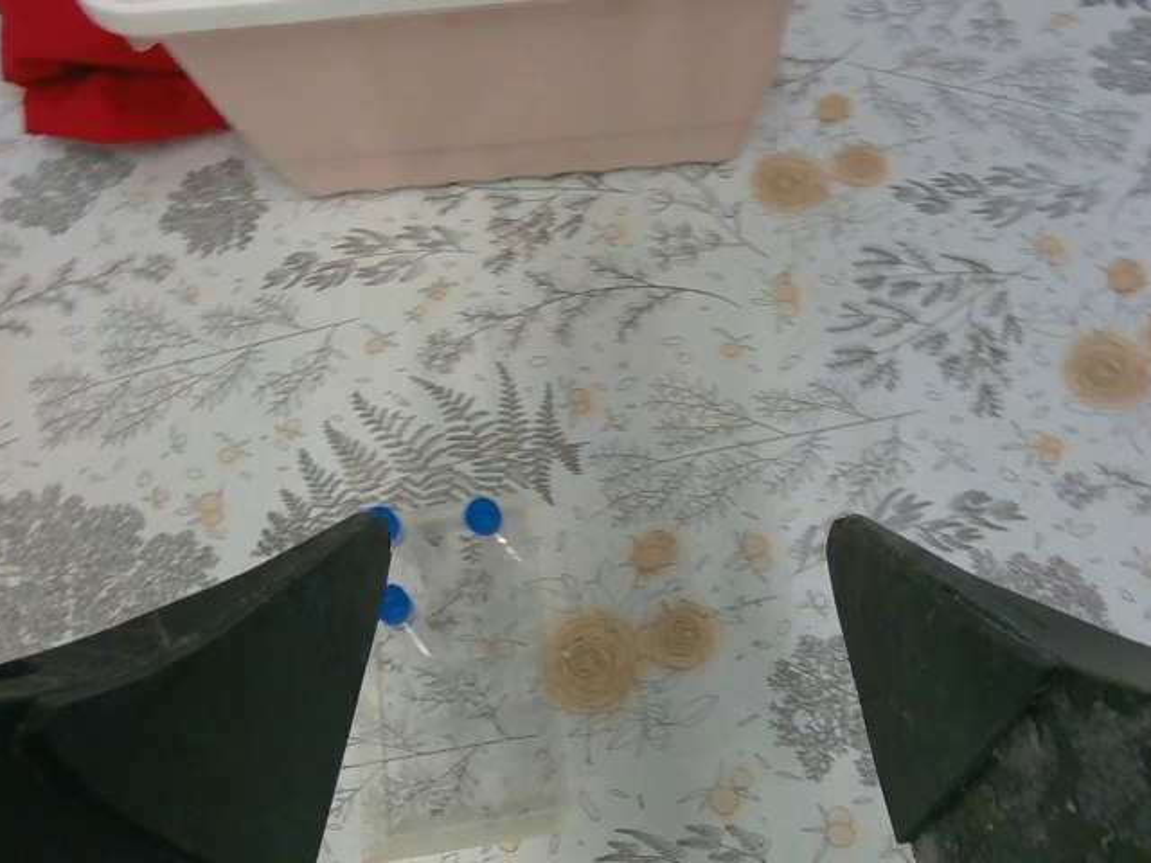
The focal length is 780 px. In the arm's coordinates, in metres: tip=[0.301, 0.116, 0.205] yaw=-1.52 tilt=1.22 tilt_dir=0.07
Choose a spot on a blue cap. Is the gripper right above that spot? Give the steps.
Blue cap: at (484, 516)
Spot straight below the gripper: (640, 639)
Offset right in the image ≈ -0.050 m
Offset up in the image ≈ 0.034 m
Image right, in the arm's axes = (cos(yaw), sin(yaw)) = (cos(-1.52), sin(-1.52)) = (0.051, -0.999)
Image up, in the arm's axes = (-sin(yaw), cos(yaw)) = (0.999, 0.051)
Move = offset right * image right + offset up * image up = -0.050 * (0.051, -0.999) + 0.034 * (0.999, 0.051) = (0.031, 0.052) m
Target = tip + move = (0.301, 0.116) + (0.031, 0.052) = (0.332, 0.168) m
Distance to move = sqrt(0.031^2 + 0.052^2) = 0.061 m
Lined up (within 0.02 m)? 0.061 >= 0.02, so no
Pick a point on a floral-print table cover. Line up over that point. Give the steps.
Floral-print table cover: at (950, 322)
Spot straight below the gripper: (640, 639)
Offset right in the image ≈ 0.156 m
Offset up in the image ≈ 0.150 m
Image right, in the arm's axes = (cos(yaw), sin(yaw)) = (cos(-1.52), sin(-1.52)) = (0.051, -0.999)
Image up, in the arm's axes = (-sin(yaw), cos(yaw)) = (0.999, 0.051)
Move = offset right * image right + offset up * image up = 0.156 * (0.051, -0.999) + 0.150 * (0.999, 0.051) = (0.158, -0.148) m
Target = tip + move = (0.301, 0.116) + (0.158, -0.148) = (0.459, -0.032) m
Distance to move = sqrt(0.158^2 + (-0.148)^2) = 0.216 m
Lined up already (within 0.02 m)? 0.216 >= 0.02, so no
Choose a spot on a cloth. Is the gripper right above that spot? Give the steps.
Cloth: at (114, 94)
Spot straight below the gripper: (640, 639)
Offset right in the image ≈ -0.276 m
Offset up in the image ≈ 0.283 m
Image right, in the arm's axes = (cos(yaw), sin(yaw)) = (cos(-1.52), sin(-1.52)) = (0.051, -0.999)
Image up, in the arm's axes = (-sin(yaw), cos(yaw)) = (0.999, 0.051)
Move = offset right * image right + offset up * image up = -0.276 * (0.051, -0.999) + 0.283 * (0.999, 0.051) = (0.269, 0.290) m
Target = tip + move = (0.301, 0.116) + (0.269, 0.290) = (0.570, 0.406) m
Distance to move = sqrt(0.269^2 + 0.290^2) = 0.396 m
Lined up (within 0.02 m)? 0.396 >= 0.02, so no
